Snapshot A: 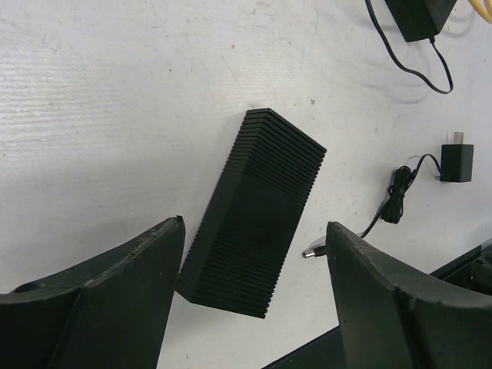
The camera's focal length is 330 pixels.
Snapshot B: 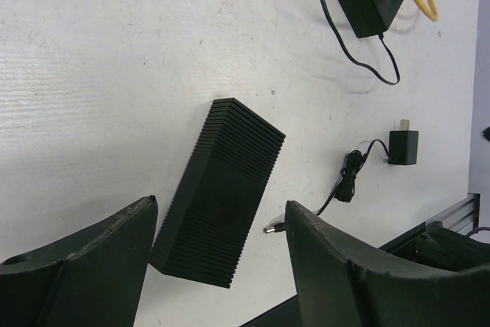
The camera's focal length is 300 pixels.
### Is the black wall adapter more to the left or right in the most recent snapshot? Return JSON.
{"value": "right"}

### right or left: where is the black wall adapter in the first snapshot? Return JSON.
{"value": "right"}

